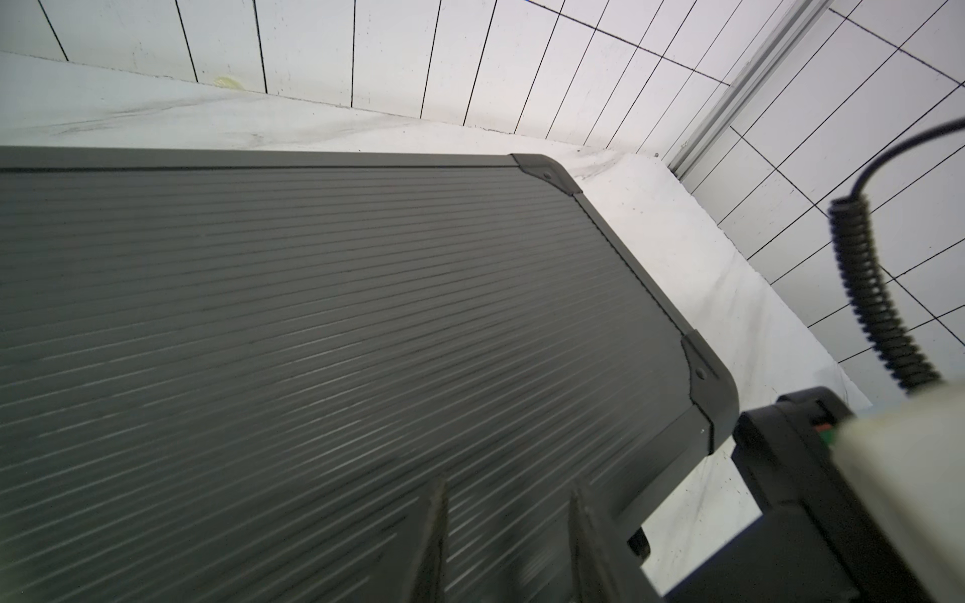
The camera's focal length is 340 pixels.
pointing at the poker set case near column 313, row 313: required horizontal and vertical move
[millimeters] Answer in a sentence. Lining the jaws up with the poker set case near column 313, row 313 requires a translation of 63mm to the left and 32mm up.
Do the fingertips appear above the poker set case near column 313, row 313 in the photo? No.
